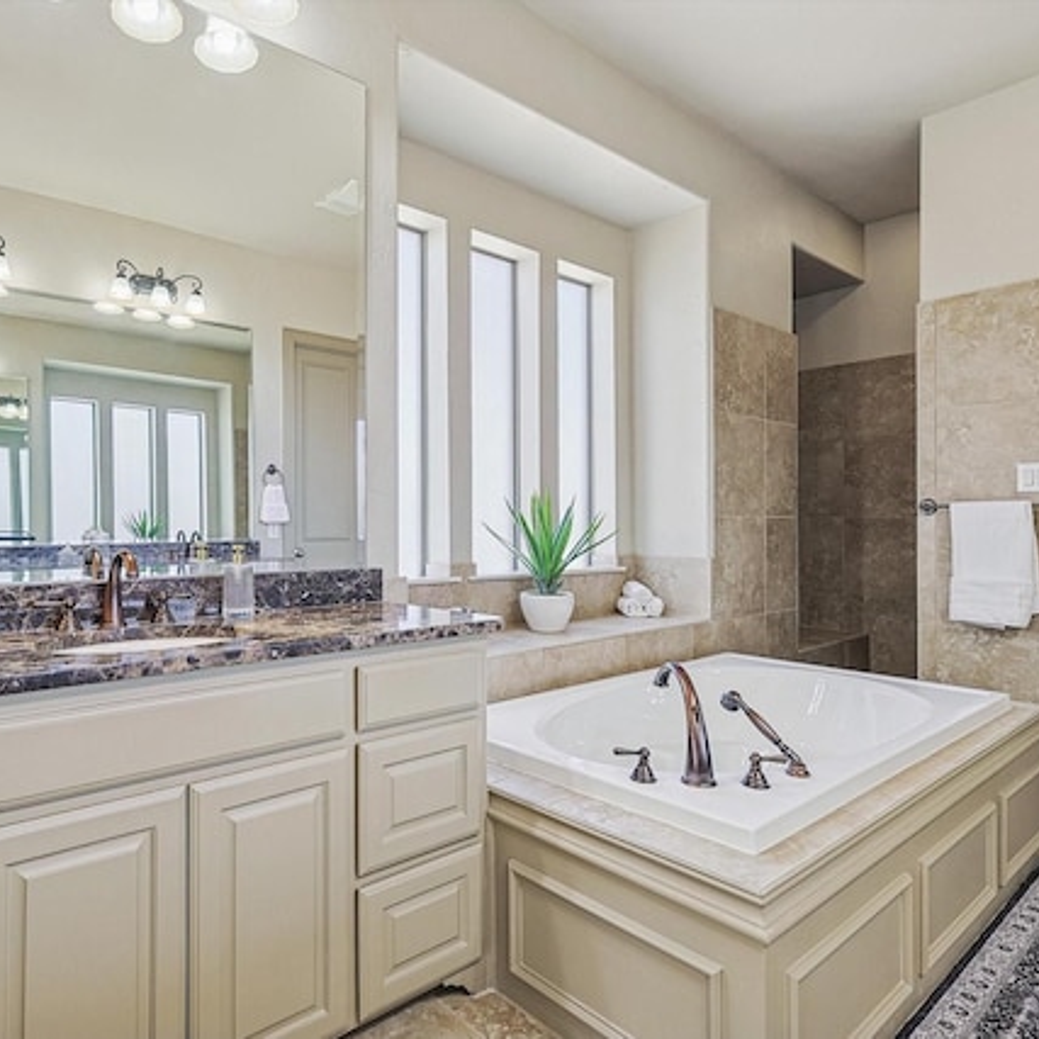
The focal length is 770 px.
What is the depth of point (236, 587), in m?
1.870
